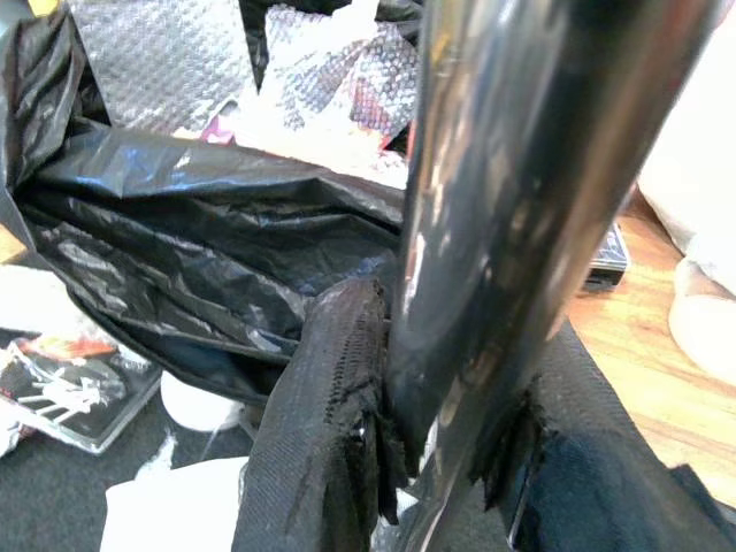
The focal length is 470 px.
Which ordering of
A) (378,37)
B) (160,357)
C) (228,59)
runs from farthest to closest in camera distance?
(228,59)
(378,37)
(160,357)

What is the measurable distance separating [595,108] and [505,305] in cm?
2.6

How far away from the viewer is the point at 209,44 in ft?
1.553

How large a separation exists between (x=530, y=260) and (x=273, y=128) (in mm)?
435

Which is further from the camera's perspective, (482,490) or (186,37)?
(186,37)

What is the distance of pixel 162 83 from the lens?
1.509 ft

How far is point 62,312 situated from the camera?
1.543 feet

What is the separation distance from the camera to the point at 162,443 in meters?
0.393

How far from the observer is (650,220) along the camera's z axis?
65.3cm

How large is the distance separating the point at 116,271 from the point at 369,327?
0.292 meters

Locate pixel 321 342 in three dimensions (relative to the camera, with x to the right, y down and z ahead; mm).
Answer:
(-7, 11, 70)

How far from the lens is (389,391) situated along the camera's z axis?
64 mm

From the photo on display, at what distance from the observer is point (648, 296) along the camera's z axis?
1.808ft

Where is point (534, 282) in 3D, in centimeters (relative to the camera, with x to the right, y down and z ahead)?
(2.2, 0.1, 6.1)

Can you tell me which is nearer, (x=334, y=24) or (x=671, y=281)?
(x=334, y=24)

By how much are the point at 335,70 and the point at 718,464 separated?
0.475 meters

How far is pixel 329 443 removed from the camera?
0.186ft

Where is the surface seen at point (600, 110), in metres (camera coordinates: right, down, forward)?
(0.028, -0.019, 0.055)

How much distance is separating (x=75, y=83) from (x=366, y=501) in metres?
0.459

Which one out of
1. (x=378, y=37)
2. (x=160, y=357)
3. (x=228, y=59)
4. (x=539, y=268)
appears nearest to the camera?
(x=539, y=268)

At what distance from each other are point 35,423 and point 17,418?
0.015 m

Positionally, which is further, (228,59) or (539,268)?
(228,59)

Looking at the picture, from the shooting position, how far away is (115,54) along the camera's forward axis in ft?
1.402
